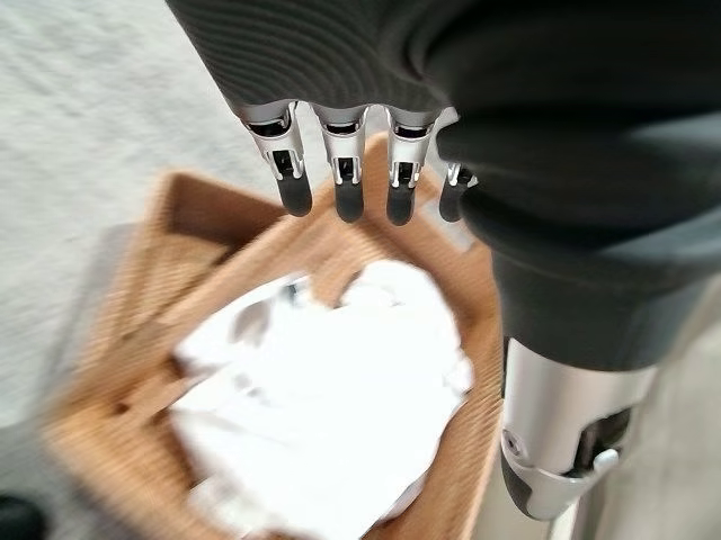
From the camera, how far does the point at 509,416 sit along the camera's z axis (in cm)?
7.6

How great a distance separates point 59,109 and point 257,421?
505mm

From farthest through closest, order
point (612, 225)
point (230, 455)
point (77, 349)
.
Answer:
point (77, 349) > point (230, 455) > point (612, 225)

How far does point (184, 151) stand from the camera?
0.51 meters

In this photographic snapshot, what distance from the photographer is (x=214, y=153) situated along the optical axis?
533 mm

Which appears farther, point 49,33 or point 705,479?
point 49,33

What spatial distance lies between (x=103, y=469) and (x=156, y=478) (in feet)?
0.11

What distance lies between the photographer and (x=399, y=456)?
0.932 feet

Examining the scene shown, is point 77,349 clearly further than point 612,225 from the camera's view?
Yes

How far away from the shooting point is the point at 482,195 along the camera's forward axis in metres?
0.06

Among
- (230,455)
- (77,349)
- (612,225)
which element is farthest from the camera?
(77,349)

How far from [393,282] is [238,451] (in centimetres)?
21.1

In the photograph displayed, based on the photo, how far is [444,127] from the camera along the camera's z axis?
0.07 metres

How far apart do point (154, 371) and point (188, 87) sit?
0.49 metres

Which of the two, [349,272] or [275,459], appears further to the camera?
[349,272]

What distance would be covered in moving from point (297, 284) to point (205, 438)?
0.473ft

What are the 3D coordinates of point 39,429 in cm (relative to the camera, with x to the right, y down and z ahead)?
(-32.6, 13.8, 34.0)

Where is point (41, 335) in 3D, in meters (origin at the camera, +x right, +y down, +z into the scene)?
(-0.348, 0.049, 0.367)

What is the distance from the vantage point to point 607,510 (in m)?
0.30

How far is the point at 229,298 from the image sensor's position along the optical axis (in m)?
0.30

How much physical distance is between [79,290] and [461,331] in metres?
0.46

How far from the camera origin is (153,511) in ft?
0.76

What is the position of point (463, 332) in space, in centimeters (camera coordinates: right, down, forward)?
(12.2, 5.6, 45.3)
